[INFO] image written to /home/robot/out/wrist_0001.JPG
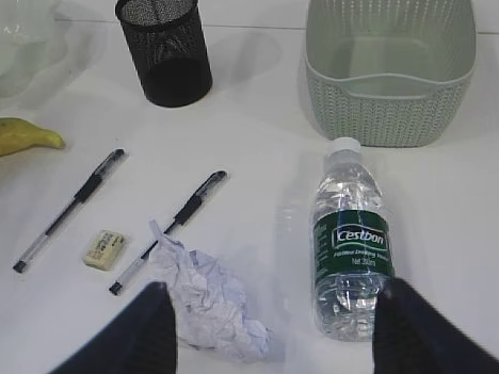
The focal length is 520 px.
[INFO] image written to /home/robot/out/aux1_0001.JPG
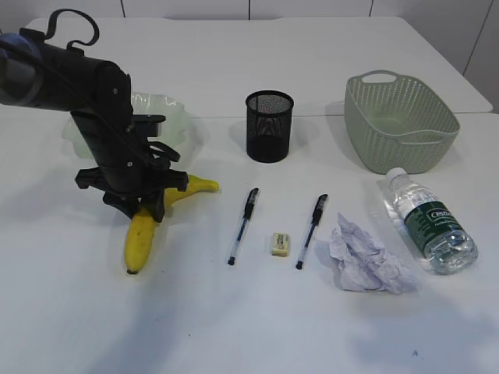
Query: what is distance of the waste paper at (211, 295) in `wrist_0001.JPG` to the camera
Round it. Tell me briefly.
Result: The camera is 0.37 meters from the waste paper at (211, 295) in `wrist_0001.JPG`.
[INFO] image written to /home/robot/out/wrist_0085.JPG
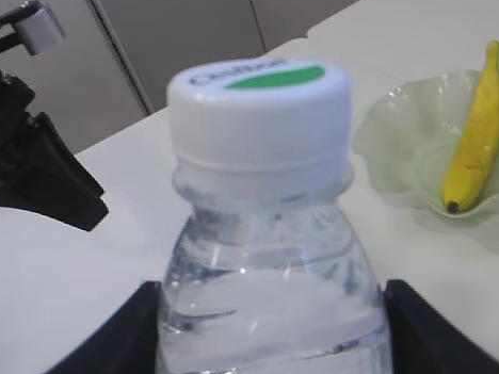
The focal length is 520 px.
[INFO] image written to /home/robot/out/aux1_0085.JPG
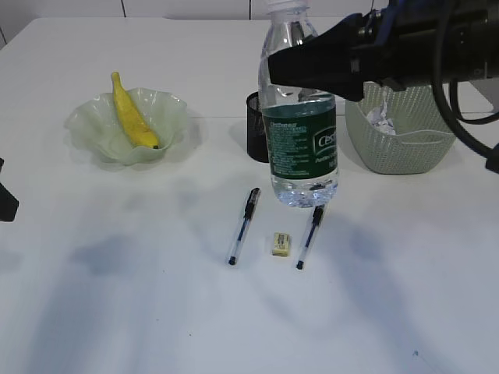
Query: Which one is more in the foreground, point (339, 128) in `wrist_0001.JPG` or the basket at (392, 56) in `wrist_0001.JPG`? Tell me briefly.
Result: That would be point (339, 128) in `wrist_0001.JPG`.
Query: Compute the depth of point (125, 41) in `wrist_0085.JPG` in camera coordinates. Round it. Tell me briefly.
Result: Estimated at 1.40 meters.
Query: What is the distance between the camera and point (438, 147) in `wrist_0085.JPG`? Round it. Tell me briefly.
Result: The depth is 0.61 meters.
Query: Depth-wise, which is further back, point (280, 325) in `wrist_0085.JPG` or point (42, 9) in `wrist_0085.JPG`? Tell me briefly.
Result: Looks like point (42, 9) in `wrist_0085.JPG`.
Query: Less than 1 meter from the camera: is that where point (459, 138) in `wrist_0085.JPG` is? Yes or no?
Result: yes
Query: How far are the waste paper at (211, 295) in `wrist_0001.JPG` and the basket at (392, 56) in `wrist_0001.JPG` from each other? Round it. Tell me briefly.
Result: That's roughly 0.38 meters.
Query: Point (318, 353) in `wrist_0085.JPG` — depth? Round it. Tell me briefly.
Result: Its depth is about 0.09 meters.
